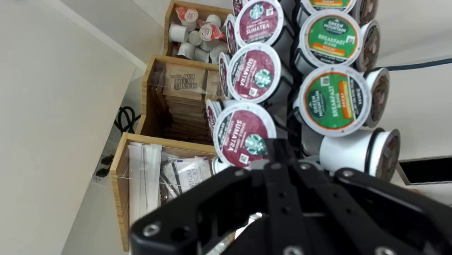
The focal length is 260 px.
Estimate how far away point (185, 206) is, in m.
0.10
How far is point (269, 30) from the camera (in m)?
0.19
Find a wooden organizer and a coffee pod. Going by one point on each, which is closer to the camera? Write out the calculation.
Wooden organizer: at (178, 148), depth ≈ 34.4 cm
Coffee pod: at (332, 103), depth ≈ 17.1 cm
Compare the depths: 17.1 < 34.4
Closer: coffee pod
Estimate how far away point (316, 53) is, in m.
0.18
